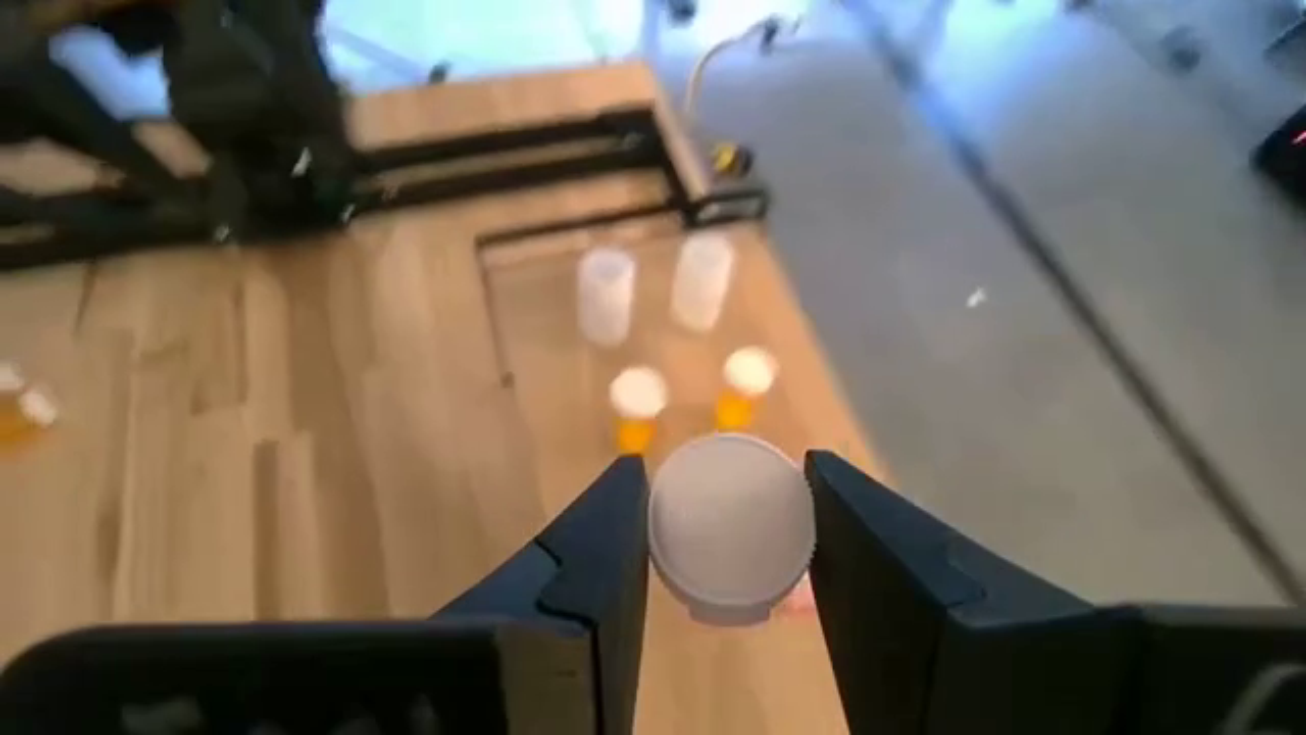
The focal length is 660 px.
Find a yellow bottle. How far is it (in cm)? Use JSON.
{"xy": [749, 366], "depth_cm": 35.0}
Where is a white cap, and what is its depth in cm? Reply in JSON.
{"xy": [731, 517], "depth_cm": 9.5}
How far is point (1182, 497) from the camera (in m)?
1.56
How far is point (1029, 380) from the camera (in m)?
1.67
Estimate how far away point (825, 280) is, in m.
1.77
